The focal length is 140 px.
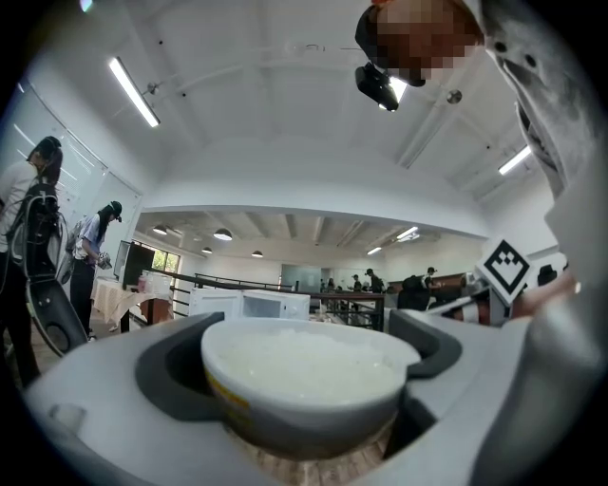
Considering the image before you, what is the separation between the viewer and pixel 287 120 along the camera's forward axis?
2073mm

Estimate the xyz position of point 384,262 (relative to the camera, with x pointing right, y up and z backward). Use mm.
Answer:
(3634, -904, -6177)

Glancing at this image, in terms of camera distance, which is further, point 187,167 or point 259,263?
point 259,263

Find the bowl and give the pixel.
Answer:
(308, 370)

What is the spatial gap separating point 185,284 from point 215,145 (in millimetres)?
6080

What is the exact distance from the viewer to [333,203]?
80.74 inches

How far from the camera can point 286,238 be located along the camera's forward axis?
651.8 cm

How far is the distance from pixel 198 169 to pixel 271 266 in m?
4.657

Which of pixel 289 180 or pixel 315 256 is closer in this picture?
pixel 289 180

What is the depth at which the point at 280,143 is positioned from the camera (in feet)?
7.735

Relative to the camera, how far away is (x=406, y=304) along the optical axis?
1355 millimetres

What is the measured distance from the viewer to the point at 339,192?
2.110 metres

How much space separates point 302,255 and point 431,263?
509.0 centimetres

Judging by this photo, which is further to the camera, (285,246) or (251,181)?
(285,246)

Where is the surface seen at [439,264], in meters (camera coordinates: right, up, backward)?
(4.390, -0.703, -3.701)

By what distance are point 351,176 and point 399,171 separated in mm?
1081

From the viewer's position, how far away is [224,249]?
19.993 feet

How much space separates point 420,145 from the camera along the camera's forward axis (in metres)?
1.899
